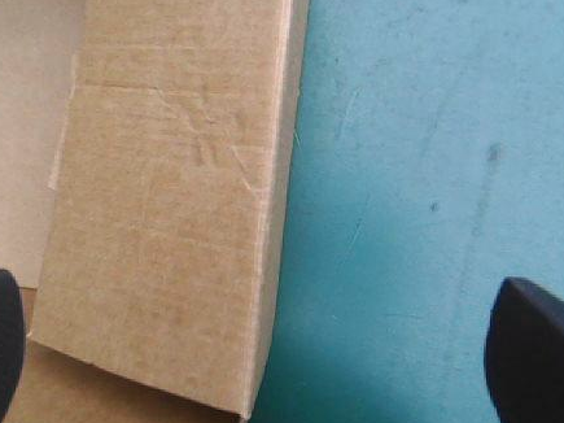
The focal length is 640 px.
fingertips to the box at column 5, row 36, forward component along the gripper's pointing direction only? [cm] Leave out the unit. 23.2
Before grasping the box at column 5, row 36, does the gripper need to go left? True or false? true
